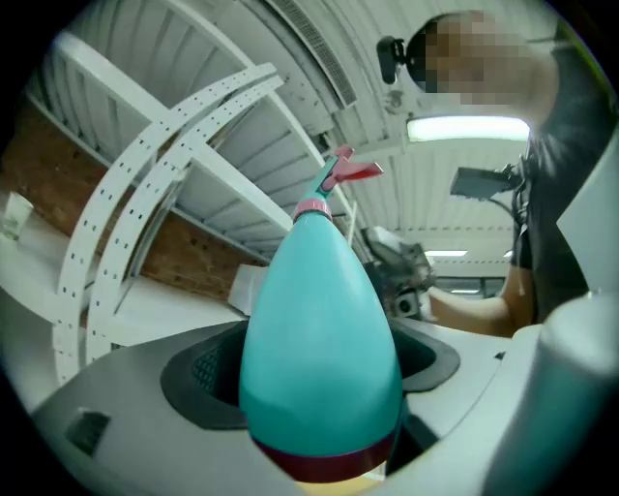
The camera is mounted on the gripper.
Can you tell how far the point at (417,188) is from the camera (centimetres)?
174 centimetres
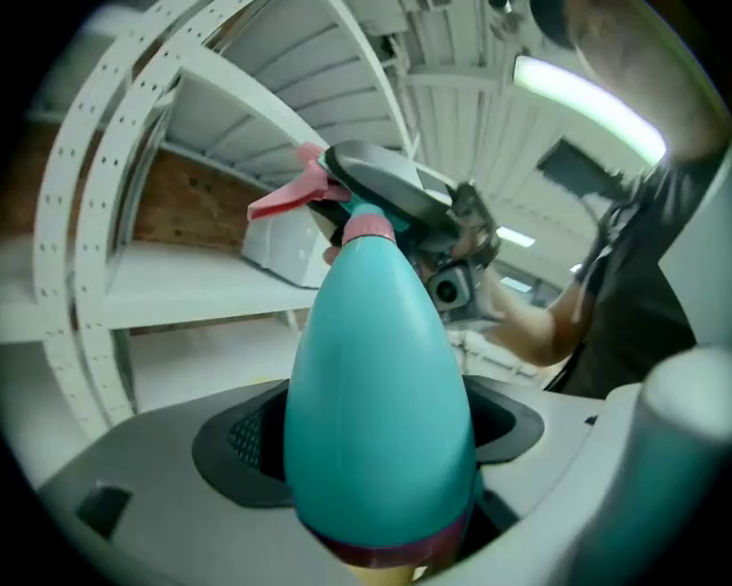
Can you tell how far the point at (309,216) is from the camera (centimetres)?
52 centimetres
